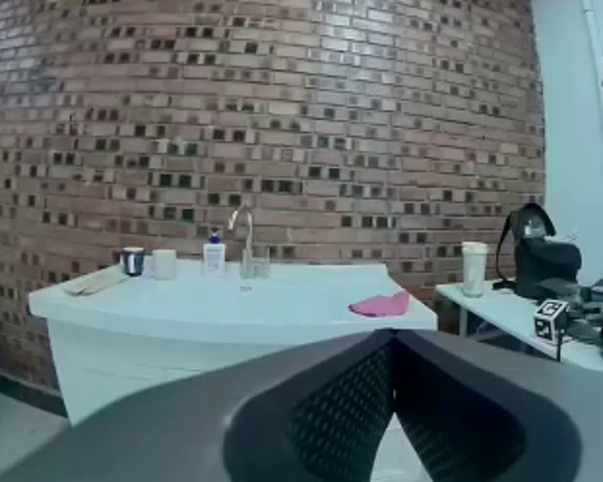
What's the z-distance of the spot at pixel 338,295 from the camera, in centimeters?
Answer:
91.8 cm
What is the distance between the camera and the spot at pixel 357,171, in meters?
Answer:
1.118 m
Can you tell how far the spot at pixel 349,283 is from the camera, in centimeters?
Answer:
104.4 cm
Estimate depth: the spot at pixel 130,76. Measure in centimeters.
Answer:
107.7 cm
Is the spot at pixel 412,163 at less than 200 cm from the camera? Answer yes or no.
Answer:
yes
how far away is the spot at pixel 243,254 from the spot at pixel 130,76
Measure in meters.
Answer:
0.857 m
